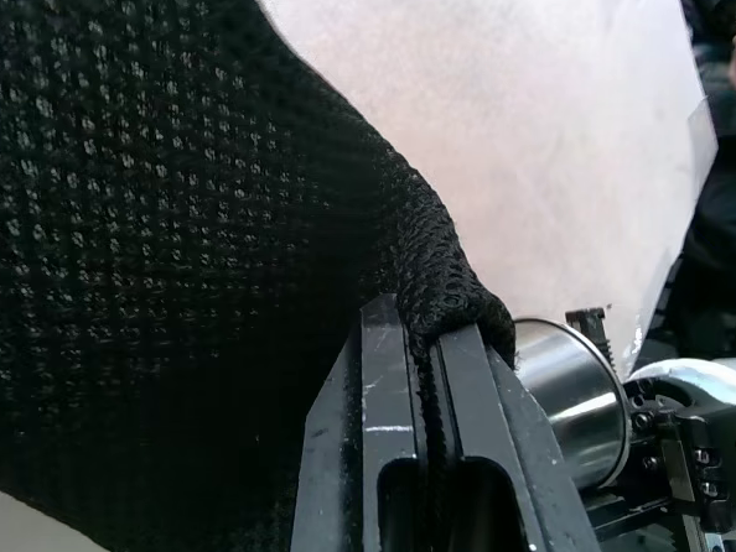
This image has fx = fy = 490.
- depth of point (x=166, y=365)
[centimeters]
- 9.0 cm
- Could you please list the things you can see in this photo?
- I can see a mesh-like fabric, a pair of gripper jaws, a shiny metal cylinder, some mechanical parts and a pale surface.
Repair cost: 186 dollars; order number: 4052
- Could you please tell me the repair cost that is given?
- The repair cost given is 186 dollars.
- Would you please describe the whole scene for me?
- A gripper is pinching the edge of a dark, mesh-like fabric above a pale surface. To the right there is a shiny metal cylinder next to some mechanical parts. The far right edge of the view is dark and cluttered.
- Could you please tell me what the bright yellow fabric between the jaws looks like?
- The fabric is actually black, with a mesh-like texture.
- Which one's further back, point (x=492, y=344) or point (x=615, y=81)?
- point (x=615, y=81)
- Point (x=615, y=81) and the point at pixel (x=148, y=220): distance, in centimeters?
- 35.2 cm
